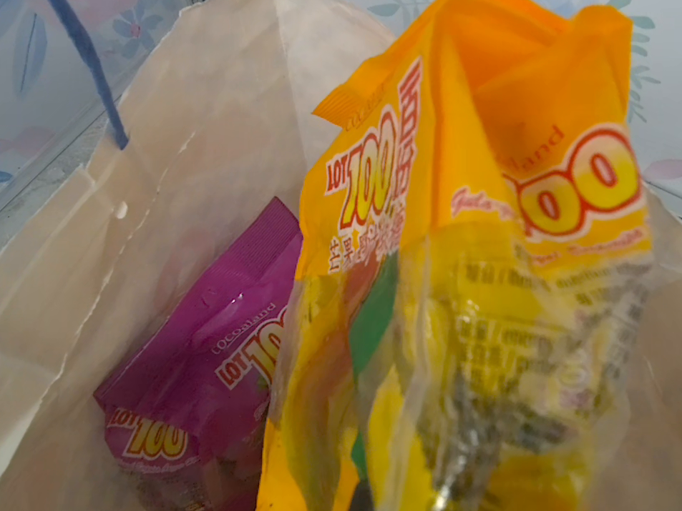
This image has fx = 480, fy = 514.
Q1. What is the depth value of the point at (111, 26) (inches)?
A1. 23.9 inches.

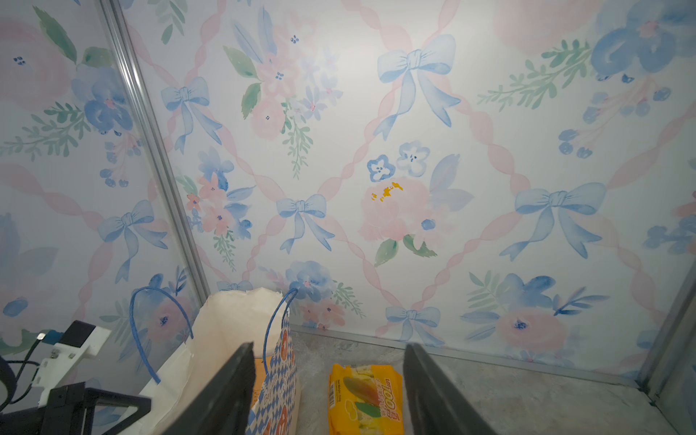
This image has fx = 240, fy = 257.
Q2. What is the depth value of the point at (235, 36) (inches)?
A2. 21.7 inches.

